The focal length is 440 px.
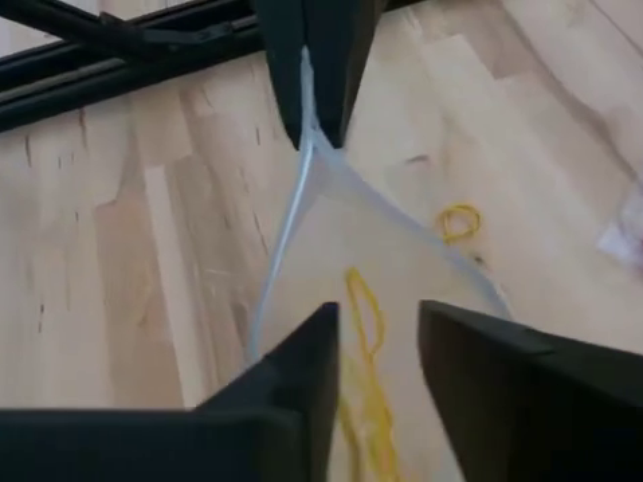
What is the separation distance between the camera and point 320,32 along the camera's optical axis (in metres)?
0.08

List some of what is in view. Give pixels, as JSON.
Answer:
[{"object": "yellow band", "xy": [360, 314]}]

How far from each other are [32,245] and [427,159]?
1.038 ft

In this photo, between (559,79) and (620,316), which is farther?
(559,79)

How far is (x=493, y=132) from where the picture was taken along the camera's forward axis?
344 millimetres

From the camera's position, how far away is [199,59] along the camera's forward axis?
40.6 cm

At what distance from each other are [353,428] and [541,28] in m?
0.38

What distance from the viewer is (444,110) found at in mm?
360

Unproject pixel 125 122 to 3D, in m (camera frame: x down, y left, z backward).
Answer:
(-0.106, 0.175, -0.394)

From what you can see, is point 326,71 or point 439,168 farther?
point 439,168

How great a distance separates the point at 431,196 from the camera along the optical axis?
32.4 cm

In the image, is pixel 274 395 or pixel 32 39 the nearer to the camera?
pixel 274 395

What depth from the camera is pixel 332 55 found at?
0.269ft

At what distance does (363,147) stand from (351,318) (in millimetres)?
143

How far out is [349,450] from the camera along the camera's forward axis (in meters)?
0.26

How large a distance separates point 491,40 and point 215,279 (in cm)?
32.2

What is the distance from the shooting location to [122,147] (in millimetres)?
382

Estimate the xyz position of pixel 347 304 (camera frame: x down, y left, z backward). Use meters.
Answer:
(0.043, -0.018, -0.295)
